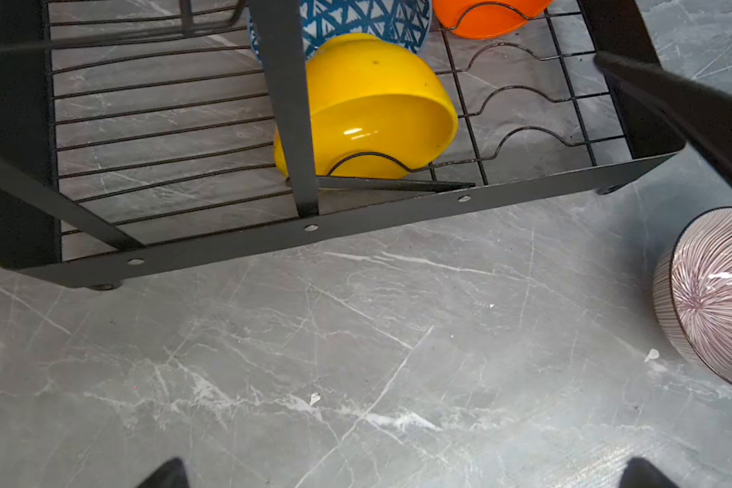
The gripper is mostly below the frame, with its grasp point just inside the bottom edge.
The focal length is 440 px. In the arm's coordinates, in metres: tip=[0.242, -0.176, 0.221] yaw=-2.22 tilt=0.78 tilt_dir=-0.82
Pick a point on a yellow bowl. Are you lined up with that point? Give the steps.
Yellow bowl: pixel (390, 89)
Where the gripper would land if it went straight down: (361, 413)
Gap right in the image ≈ 0.004 m
Gap up in the image ≈ 0.149 m
Image right, in the arm's axes = (cos(yaw), sin(yaw)) = (cos(-2.22), sin(-2.22)) = (-0.605, -0.797)
Image up, in the arm's axes = (-sin(yaw), cos(yaw)) = (0.797, -0.605)
Move = gap right × image right + gap up × image up = 0.004 × (-0.605, -0.797) + 0.149 × (0.797, -0.605) = (0.116, -0.093) m
Goal = tip + move = (0.242, -0.176) + (0.116, -0.093) = (0.358, -0.269) m
Length of the move = √(0.116² + (-0.093)²) = 0.149 m
Lined up (within 0.02 m)? 0.149 ≥ 0.02, so no
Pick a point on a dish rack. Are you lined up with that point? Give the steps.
Dish rack: pixel (139, 109)
Where the gripper would land if it went straight down: (361, 413)
Gap right in the image ≈ -0.163 m
Gap up in the image ≈ 0.193 m
Image right, in the arm's axes = (cos(yaw), sin(yaw)) = (cos(-2.22), sin(-2.22)) = (-0.605, -0.797)
Image up, in the arm's axes = (-sin(yaw), cos(yaw)) = (0.797, -0.605)
Move = gap right × image right + gap up × image up = -0.163 × (-0.605, -0.797) + 0.193 × (0.797, -0.605) = (0.252, 0.013) m
Goal = tip + move = (0.242, -0.176) + (0.252, 0.013) = (0.494, -0.163) m
Length of the move = √(0.252² + 0.013²) = 0.252 m
Lined up (within 0.02 m)? 0.252 ≥ 0.02, so no
